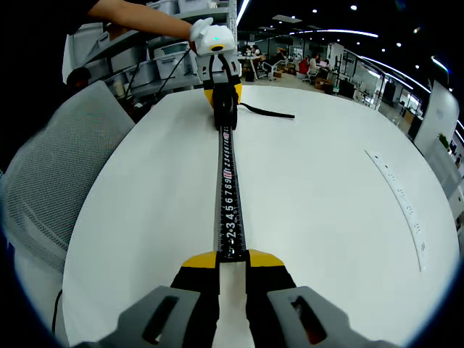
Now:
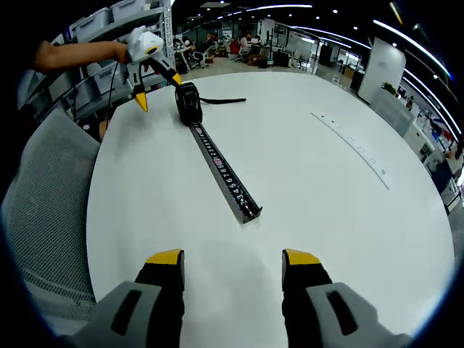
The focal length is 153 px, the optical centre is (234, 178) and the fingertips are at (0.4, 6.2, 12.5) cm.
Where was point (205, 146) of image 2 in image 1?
[223, 154]
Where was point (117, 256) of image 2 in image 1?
[105, 232]
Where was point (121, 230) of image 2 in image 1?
[115, 211]
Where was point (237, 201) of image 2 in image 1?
[223, 230]
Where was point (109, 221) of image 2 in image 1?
[110, 198]
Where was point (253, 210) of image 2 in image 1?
[237, 250]
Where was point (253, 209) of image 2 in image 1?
[237, 249]
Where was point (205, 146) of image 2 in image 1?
[223, 153]
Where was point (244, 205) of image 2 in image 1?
[230, 238]
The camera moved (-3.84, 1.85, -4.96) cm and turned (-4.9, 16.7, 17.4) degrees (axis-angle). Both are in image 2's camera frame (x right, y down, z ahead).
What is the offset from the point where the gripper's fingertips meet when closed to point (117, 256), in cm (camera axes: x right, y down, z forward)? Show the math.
Same point in image 1: (105, 232)
Lens distortion: too large to triangulate
Depth ~ 14.3 cm
Right of the camera ~ -16.1 cm
Down from the camera ~ 10.6 cm
Offset = (right, down, depth) - fingertips = (-16.1, 10.6, 14.3) - (0.4, 6.2, 12.5) = (-16.5, 4.4, 1.8) cm
Would closing now pinch that exact spot? no
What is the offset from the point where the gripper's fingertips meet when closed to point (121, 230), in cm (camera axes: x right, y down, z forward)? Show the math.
Same point in image 1: (115, 211)
Lens distortion: too large to triangulate
Depth ~ 16.7 cm
Right of the camera ~ -16.3 cm
Down from the camera ~ 7.5 cm
Offset = (right, down, depth) - fingertips = (-16.3, 7.5, 16.7) - (0.4, 6.2, 12.5) = (-16.7, 1.3, 4.2) cm
Would closing now pinch that exact spot? no
